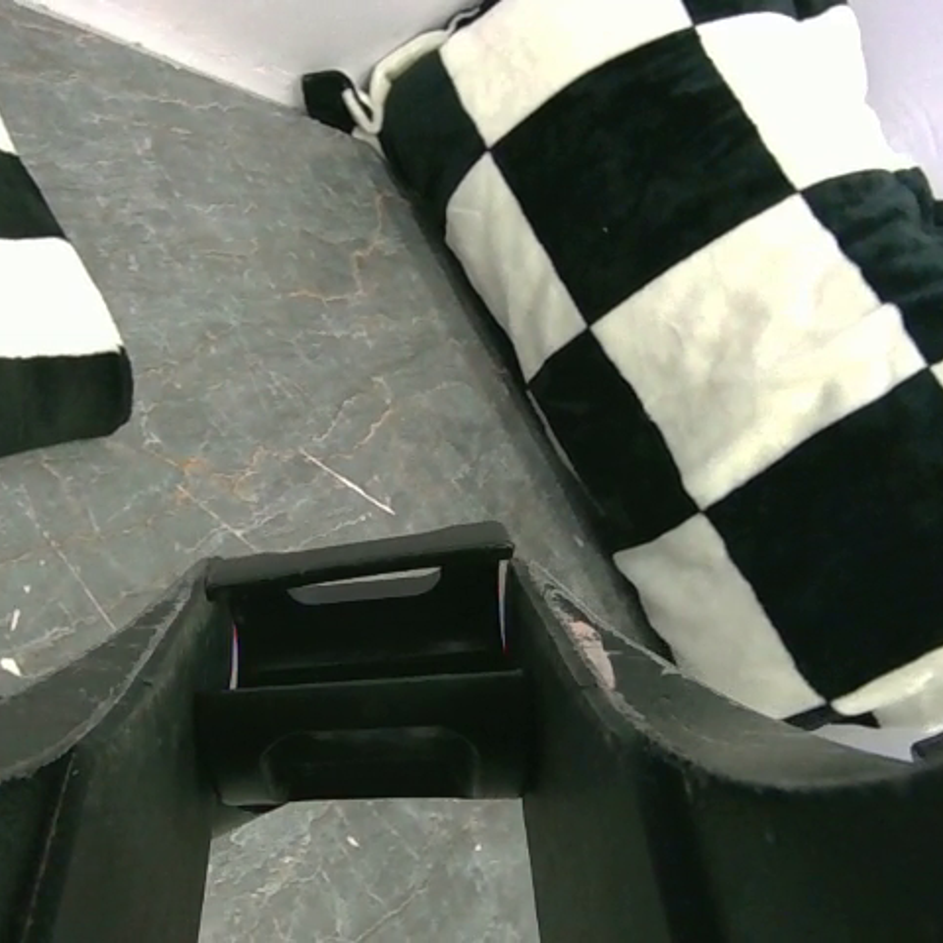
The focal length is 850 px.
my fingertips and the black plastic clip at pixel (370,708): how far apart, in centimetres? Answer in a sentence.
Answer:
Distance from the claw tips to the black plastic clip at pixel (370,708) is estimated at 3.8 centimetres.
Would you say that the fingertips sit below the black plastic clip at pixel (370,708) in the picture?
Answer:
No.
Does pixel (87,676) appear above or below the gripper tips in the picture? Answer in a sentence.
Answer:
Pixel (87,676) appears below the gripper tips in the picture.
